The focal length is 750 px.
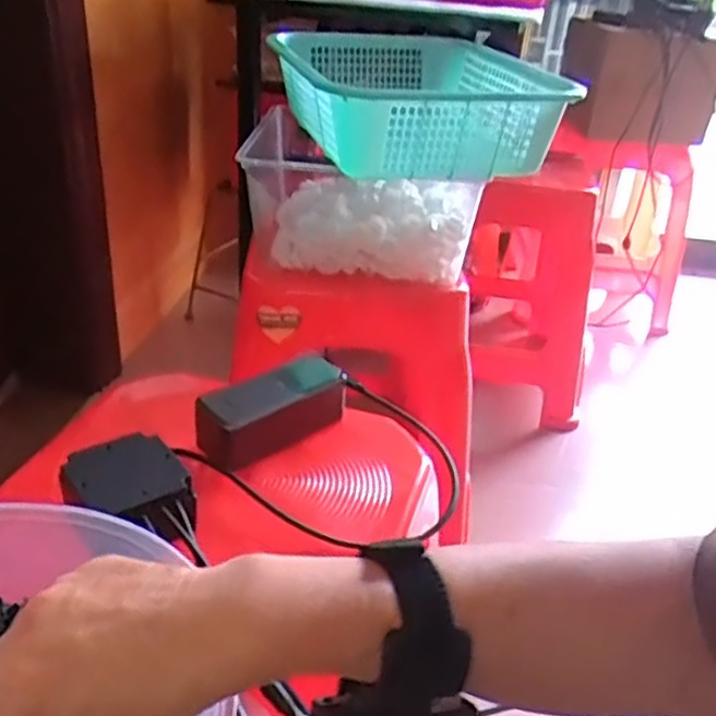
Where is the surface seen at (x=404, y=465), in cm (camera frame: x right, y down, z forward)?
(4.2, 9.8, 68.6)

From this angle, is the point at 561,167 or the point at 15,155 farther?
the point at 561,167

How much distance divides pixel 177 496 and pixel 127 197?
4.596 feet

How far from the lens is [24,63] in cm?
124.4

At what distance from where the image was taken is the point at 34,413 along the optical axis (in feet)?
4.936

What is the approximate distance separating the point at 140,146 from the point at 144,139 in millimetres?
24

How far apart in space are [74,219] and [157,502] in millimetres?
1047

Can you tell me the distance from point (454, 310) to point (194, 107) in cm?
113.9

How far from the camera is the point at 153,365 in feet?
6.607

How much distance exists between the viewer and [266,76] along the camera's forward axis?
1.381m

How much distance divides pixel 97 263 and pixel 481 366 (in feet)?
2.572

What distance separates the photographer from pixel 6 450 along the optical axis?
147.9 cm

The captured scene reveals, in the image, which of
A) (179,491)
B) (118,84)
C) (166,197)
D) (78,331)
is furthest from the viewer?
(166,197)

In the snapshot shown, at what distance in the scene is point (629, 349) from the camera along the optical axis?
1906 mm

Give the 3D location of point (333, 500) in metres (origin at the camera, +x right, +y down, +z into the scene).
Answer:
(-0.021, 0.122, 0.640)

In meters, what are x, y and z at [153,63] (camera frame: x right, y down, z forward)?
(-0.459, -0.660, 1.682)

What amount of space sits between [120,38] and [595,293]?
1261mm

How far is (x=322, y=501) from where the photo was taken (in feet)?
2.081

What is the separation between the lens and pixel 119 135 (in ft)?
5.560

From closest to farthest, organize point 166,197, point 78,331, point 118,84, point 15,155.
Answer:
point 15,155, point 78,331, point 118,84, point 166,197

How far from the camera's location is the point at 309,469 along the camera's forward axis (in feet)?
2.134

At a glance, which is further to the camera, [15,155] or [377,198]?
[15,155]

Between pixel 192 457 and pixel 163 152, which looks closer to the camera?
pixel 192 457
